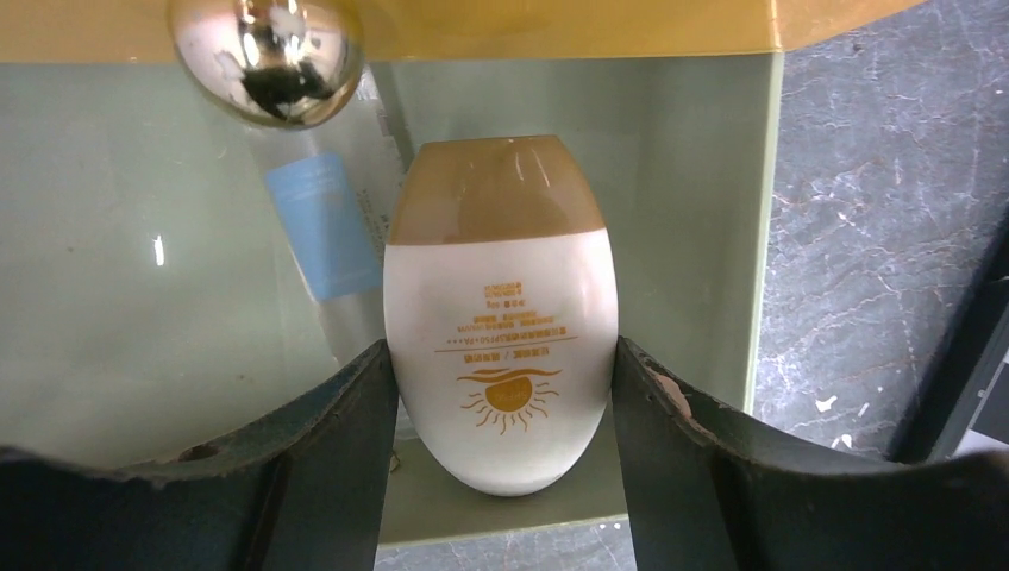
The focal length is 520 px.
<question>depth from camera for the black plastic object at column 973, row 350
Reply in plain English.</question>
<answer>The z-distance from the camera to the black plastic object at column 973, row 350 is 9.5 inches.</answer>
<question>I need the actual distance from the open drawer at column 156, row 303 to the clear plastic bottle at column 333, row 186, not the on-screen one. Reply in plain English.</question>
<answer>The estimated distance from the clear plastic bottle at column 333, row 186 to the open drawer at column 156, row 303 is 3.2 inches.</answer>
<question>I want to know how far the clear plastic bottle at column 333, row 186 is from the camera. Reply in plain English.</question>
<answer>The distance from the camera to the clear plastic bottle at column 333, row 186 comes out to 7.8 inches.</answer>
